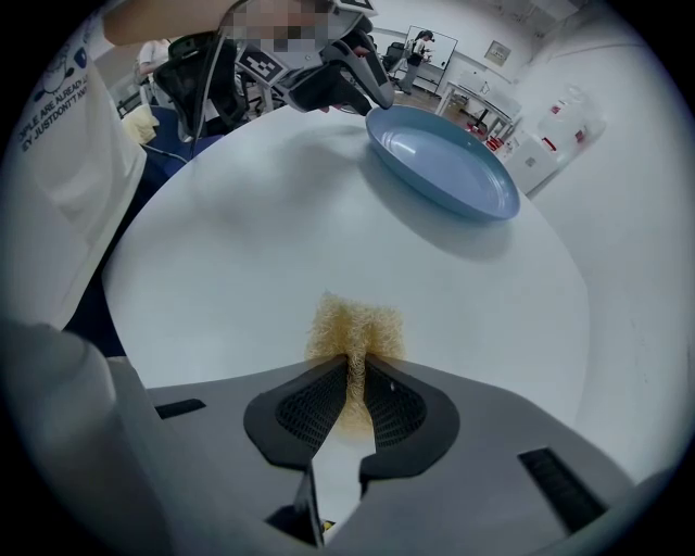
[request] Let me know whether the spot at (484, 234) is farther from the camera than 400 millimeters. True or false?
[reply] False.
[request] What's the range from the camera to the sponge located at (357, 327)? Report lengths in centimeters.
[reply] 10.9 centimeters.
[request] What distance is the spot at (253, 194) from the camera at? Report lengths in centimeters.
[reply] 14.0 centimeters.
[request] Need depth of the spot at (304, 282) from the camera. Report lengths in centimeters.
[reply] 12.4 centimeters.
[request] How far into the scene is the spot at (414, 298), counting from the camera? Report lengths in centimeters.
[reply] 13.4 centimeters.
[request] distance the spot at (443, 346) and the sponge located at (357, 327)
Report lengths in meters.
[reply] 0.079 meters.
